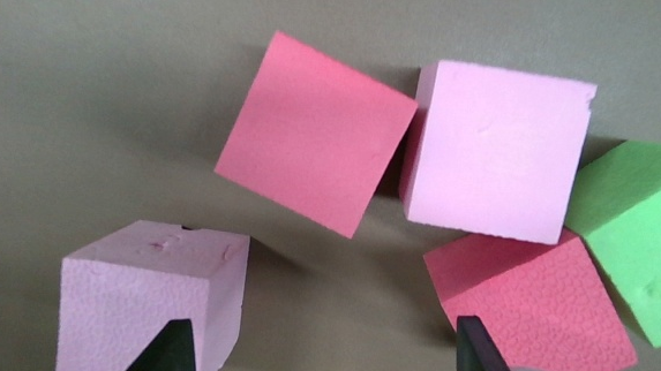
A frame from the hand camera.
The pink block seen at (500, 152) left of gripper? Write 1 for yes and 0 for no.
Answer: 0
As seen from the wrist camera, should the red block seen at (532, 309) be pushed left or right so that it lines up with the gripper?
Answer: left
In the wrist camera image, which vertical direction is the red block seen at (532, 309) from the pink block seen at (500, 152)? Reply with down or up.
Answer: down
